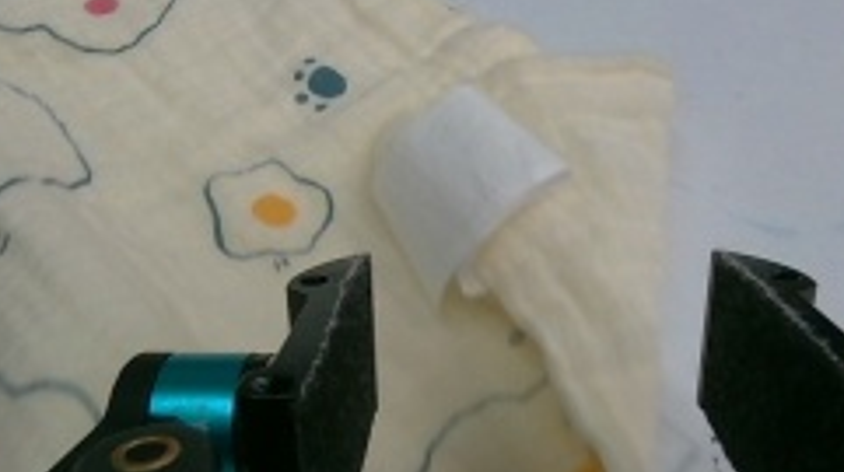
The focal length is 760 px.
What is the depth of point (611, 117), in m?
0.199
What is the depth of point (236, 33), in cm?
21.2
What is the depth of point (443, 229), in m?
0.165
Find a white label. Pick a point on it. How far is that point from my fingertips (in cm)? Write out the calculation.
Where the fingertips would meet: at (521, 330), depth: about 11.2 cm
White label: at (464, 190), depth: about 16.6 cm
Ahead = object depth - fingertip depth = 16.6 - 11.2 = 5.4 cm
Right of the fingertips: about -0.8 cm
Down from the fingertips: about -2.7 cm
Straight-line distance = sqrt(ahead^2 + right^2 + down^2) = sqrt(5.4^2 + (-0.8)^2 + (-2.7)^2) = 6.1 cm
